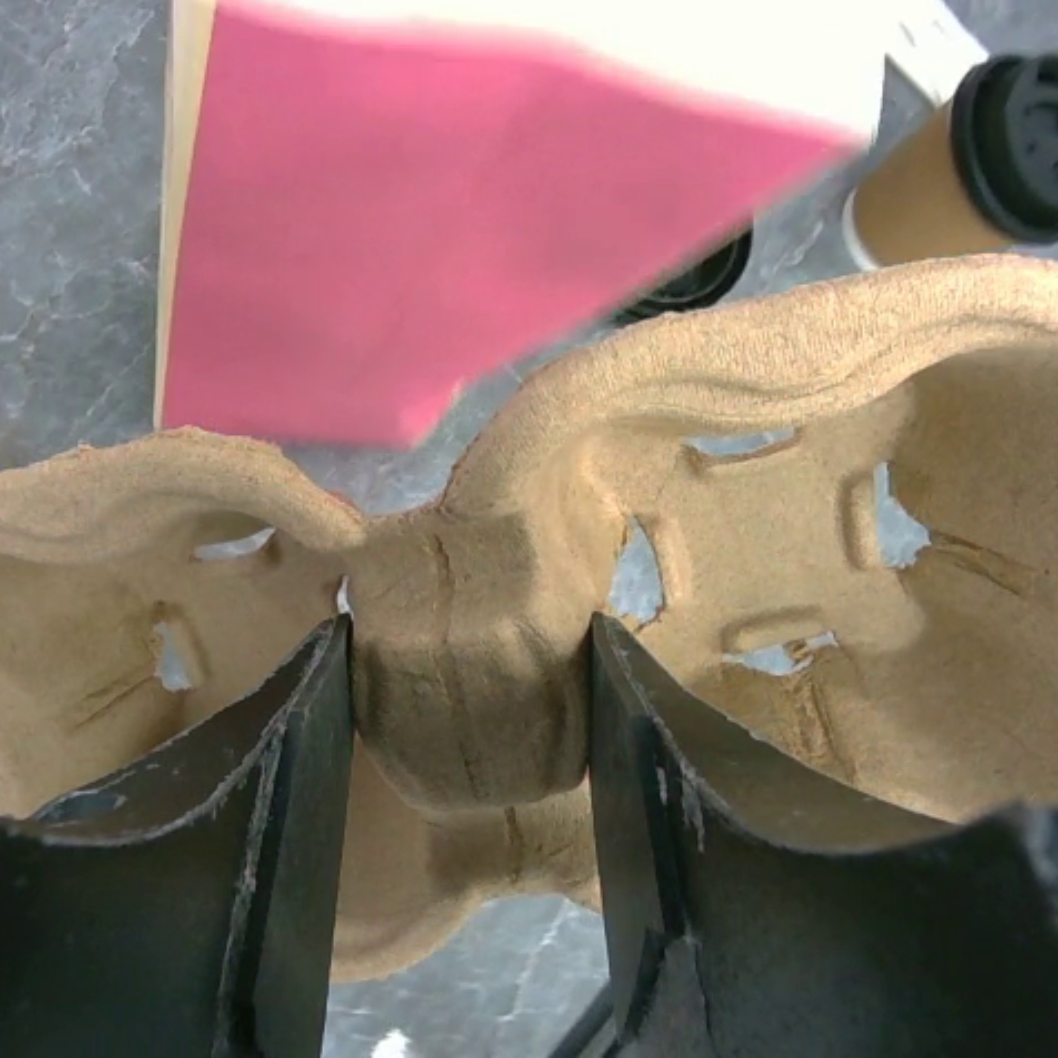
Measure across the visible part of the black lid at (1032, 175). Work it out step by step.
Real size ≈ 7.9 cm
Endpoints: (1028, 59), (1035, 241)
Size in pixels = √((1035 - 1028)² + (241 - 59)²) = 182 px
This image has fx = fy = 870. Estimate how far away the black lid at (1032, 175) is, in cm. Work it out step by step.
Depth = focal length × real size / size in pixels = 870 × 7.9 / 182 = 37.8 cm
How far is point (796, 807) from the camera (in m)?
0.07
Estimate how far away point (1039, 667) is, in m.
0.14
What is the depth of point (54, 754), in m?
0.17
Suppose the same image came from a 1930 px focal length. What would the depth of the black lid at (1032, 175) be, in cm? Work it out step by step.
Depth = focal length × real size / size in pixels = 1930 × 7.9 / 182 = 83.8 cm
